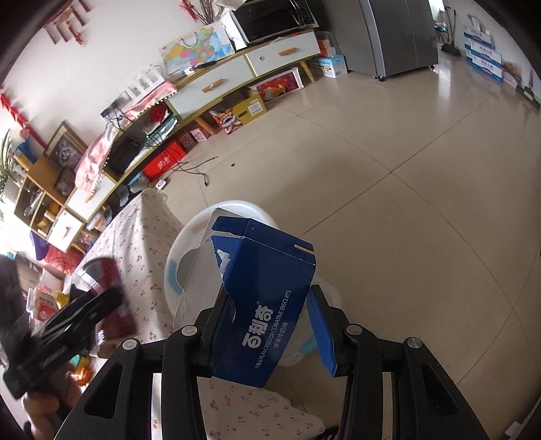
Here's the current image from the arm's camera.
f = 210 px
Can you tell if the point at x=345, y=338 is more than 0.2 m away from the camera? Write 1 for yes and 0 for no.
0
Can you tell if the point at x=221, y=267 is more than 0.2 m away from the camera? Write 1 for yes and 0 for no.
0
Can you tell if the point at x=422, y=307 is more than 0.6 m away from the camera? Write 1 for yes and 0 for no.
0
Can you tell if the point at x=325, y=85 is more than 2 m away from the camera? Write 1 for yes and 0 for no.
0
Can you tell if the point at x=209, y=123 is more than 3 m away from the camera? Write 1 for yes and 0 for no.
0
